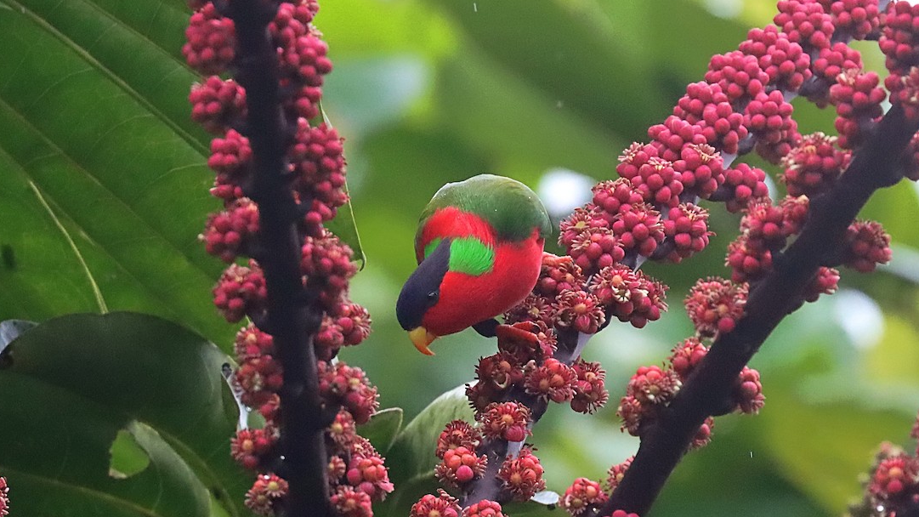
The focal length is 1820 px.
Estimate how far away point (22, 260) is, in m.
0.995
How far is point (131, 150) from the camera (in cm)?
96.2
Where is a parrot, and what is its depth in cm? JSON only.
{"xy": [471, 258], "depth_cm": 104.4}
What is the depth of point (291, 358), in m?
0.714
